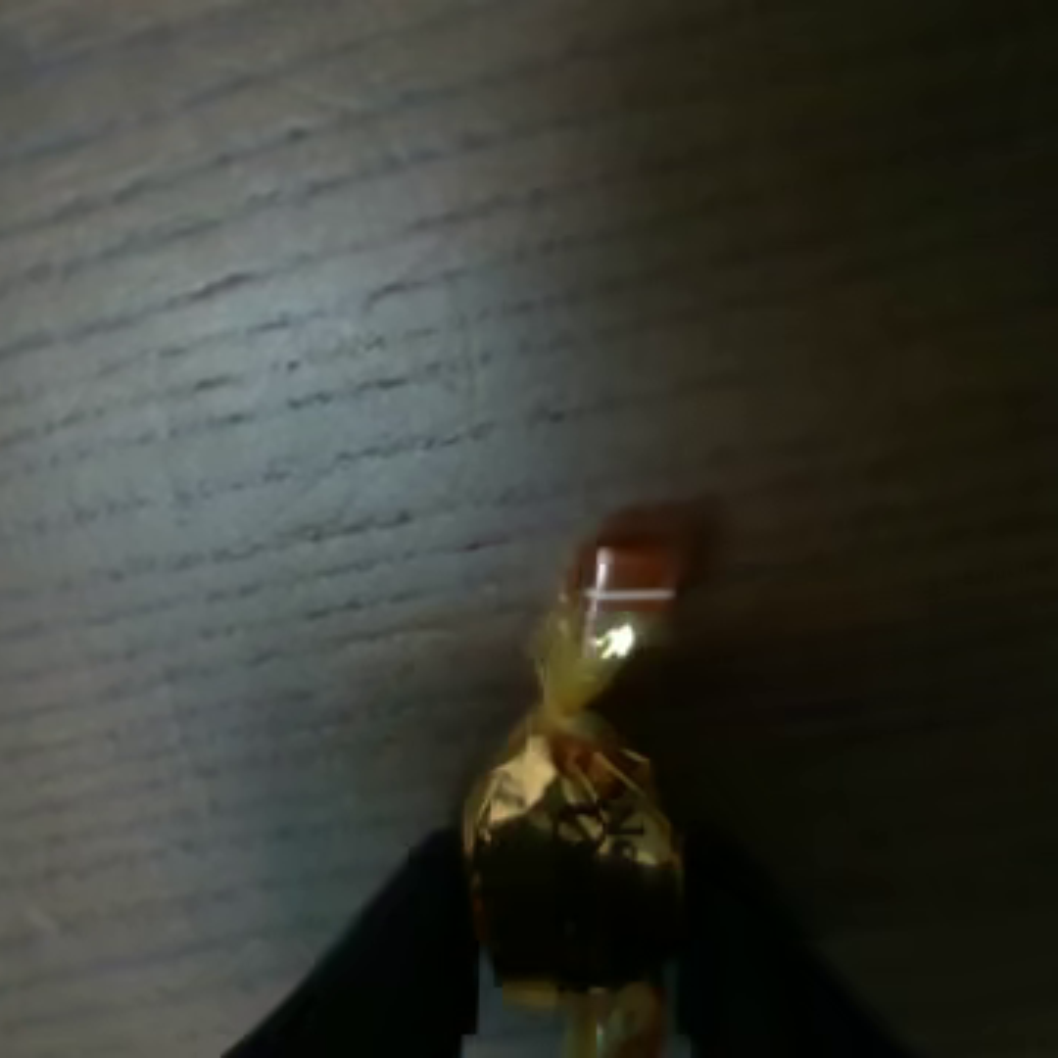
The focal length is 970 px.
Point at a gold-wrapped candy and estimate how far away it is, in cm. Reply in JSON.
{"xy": [574, 850], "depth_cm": 8.3}
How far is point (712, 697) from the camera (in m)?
0.093
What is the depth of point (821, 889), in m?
0.096
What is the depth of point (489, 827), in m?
0.083
